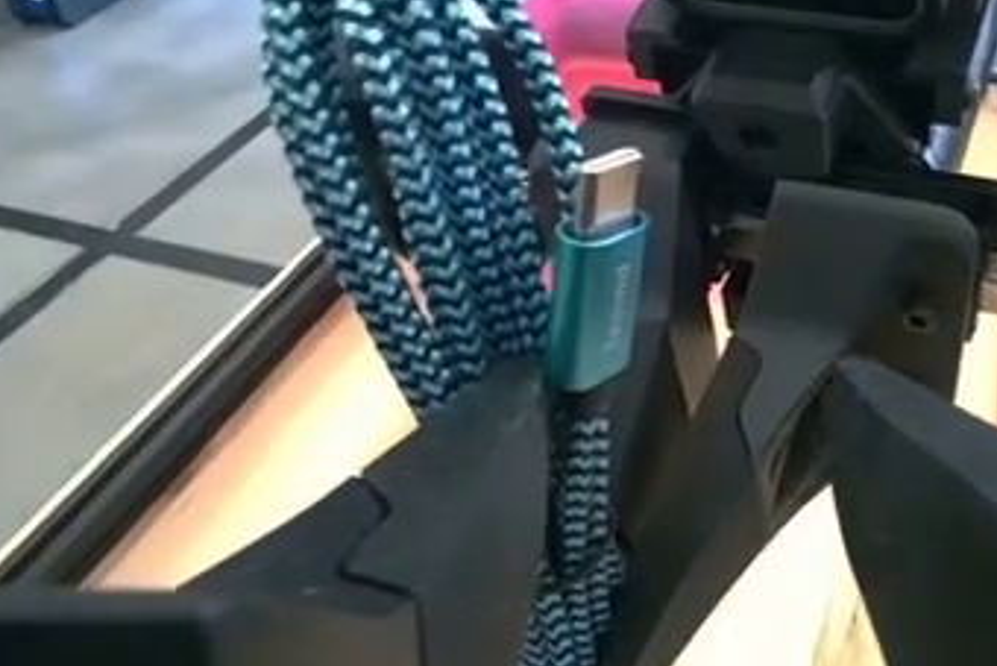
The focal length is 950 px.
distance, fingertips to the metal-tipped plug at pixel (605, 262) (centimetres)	2.0
